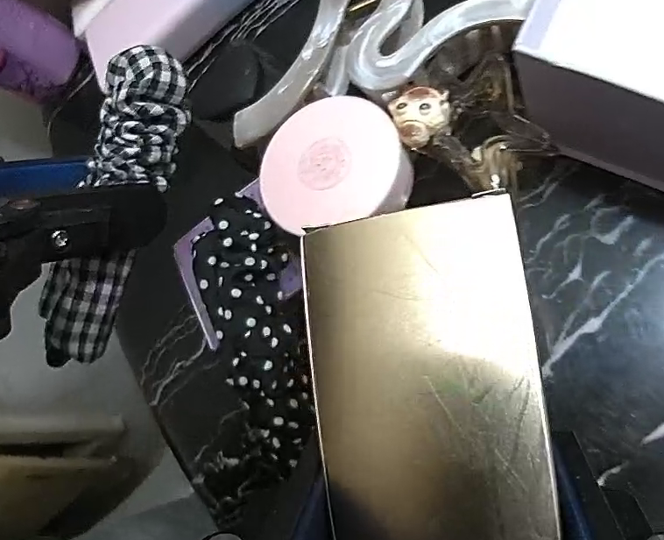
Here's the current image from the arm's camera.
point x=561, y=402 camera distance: 15.8 centimeters
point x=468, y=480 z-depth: 9.4 centimeters
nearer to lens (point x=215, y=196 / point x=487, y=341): point x=487, y=341
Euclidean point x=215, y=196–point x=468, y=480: 17.8 centimeters
